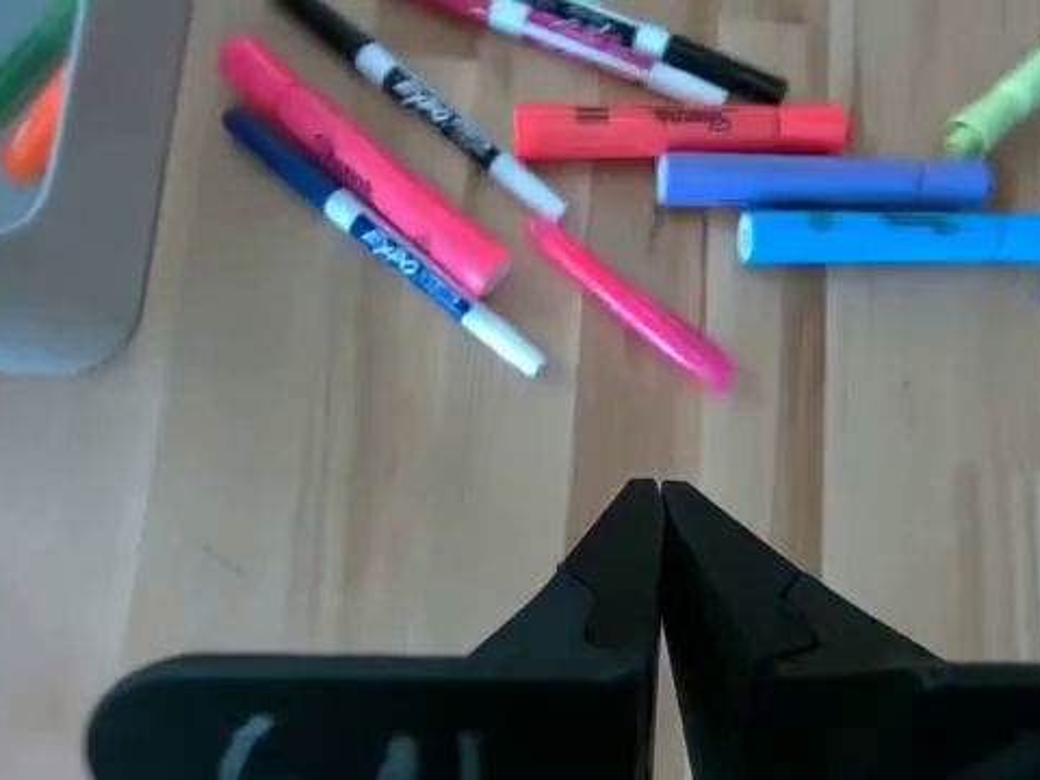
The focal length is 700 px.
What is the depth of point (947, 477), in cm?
24.7
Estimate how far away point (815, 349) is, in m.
0.249
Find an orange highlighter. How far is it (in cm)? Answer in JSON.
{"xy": [24, 150], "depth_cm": 22.4}
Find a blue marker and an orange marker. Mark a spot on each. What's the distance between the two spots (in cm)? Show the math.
Blue marker: pixel (343, 206), depth ≈ 23.0 cm
Orange marker: pixel (804, 128), depth ≈ 24.5 cm
Difference across the image ≈ 15.9 cm
Depth difference = 24.5 - 23.0 = 1.5 cm
Straight-line distance = √(difference across the image² + depth difference²) = √(15.9² + 1.5²) = 16.0 cm
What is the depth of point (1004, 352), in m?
0.256
